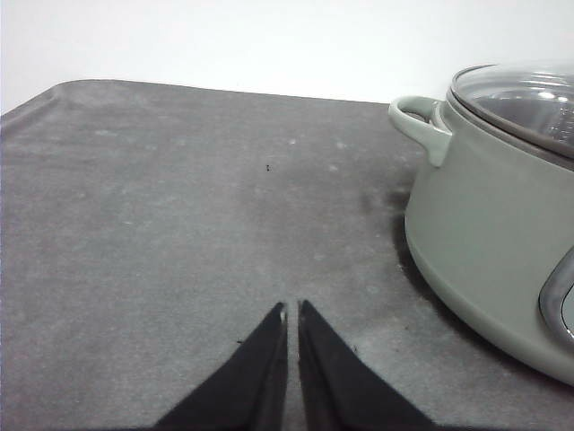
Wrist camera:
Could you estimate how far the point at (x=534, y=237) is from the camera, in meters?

0.211 meters.

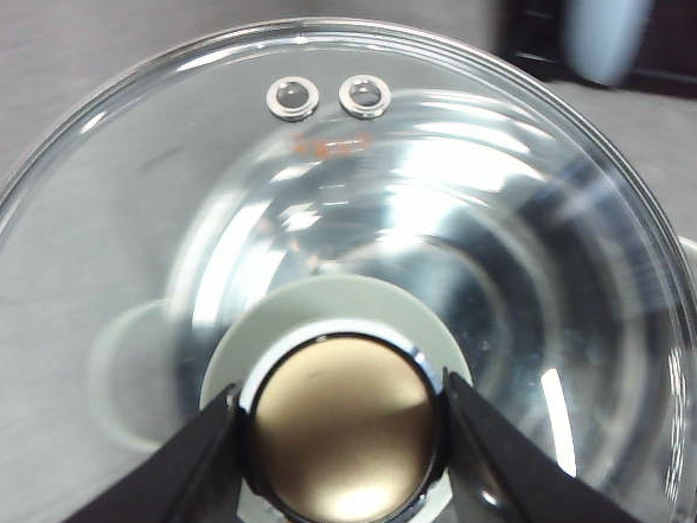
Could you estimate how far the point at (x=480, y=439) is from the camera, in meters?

0.088 meters.

